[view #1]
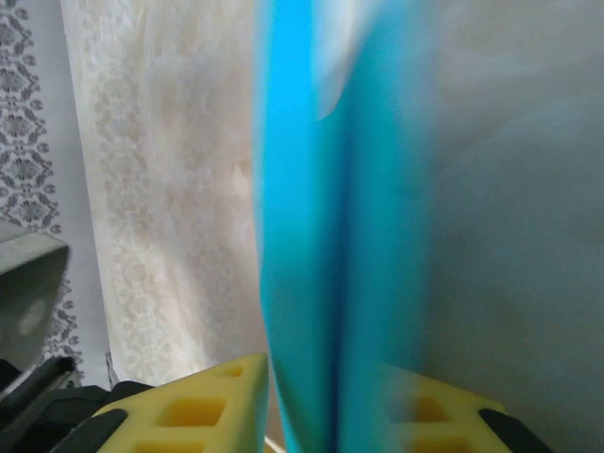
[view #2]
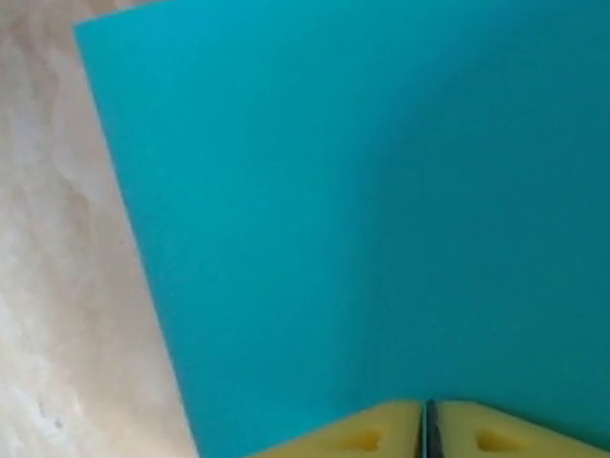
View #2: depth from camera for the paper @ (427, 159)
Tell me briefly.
I'd estimate 8.6 cm.
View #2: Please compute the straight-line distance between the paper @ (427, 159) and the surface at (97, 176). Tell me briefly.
I get 9.3 cm.
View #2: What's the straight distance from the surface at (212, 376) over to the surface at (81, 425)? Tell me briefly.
About 8.2 cm.
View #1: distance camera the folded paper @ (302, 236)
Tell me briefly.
10.7 cm, roughly.
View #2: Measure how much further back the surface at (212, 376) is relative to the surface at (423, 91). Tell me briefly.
The surface at (212, 376) is farther by 5.4 cm.
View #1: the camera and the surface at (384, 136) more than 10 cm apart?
nope
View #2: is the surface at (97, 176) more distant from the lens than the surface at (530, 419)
yep
